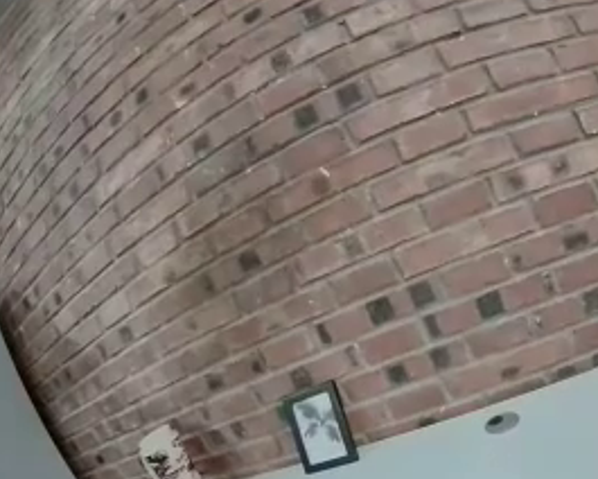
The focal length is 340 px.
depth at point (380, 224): 56cm
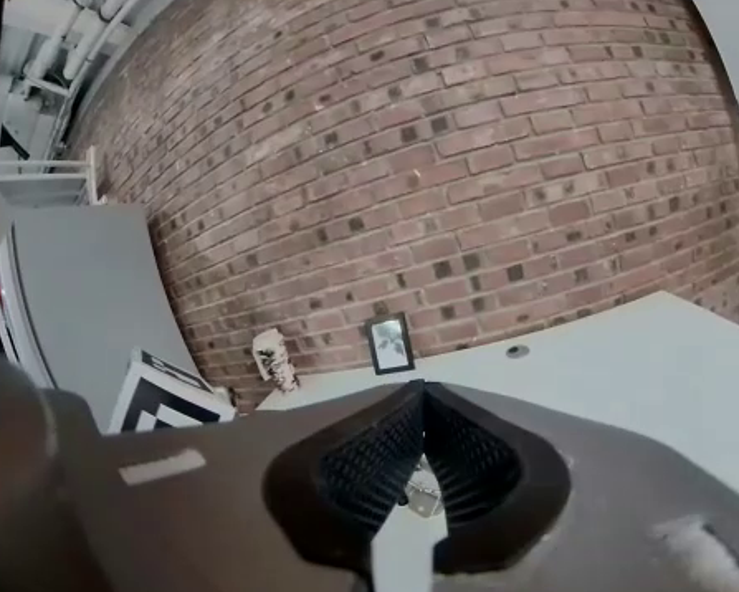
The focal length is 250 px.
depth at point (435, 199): 55cm
